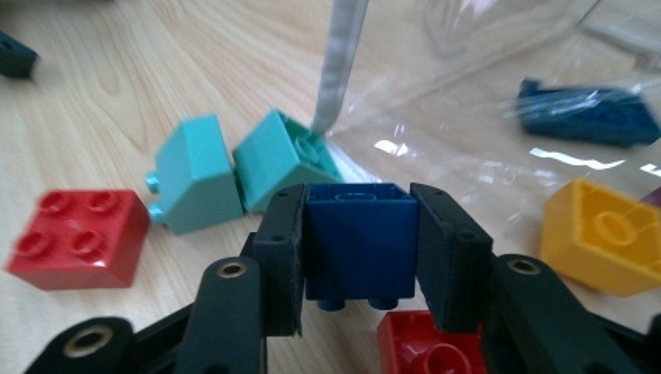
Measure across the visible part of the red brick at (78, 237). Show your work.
Actual size ≈ 3.5 cm
Edge pixels: (78, 190), (78, 289)
Size in pixels = 289 − 190 = 99 px
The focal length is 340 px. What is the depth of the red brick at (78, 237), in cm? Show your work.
Distance = focal length × actual size ÷ size in pixels = 340 × 3.5 ÷ 99 = 12.0 cm
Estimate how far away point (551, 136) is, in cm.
18.4
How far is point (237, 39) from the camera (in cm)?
22.1
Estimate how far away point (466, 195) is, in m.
0.157
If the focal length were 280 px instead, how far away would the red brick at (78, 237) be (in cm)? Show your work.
Distance = focal length × actual size ÷ size in pixels = 280 × 3.5 ÷ 99 = 9.9 cm
